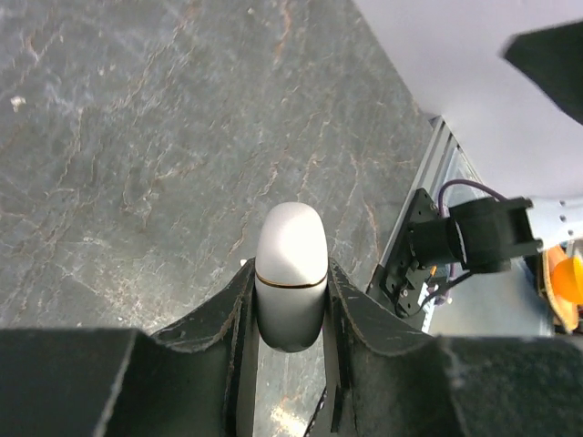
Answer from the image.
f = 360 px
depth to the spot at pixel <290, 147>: 15.7 inches
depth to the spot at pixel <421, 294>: 19.5 inches
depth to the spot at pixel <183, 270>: 11.3 inches
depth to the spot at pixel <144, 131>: 11.5 inches
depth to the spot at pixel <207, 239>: 12.1 inches
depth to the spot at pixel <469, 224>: 16.1 inches
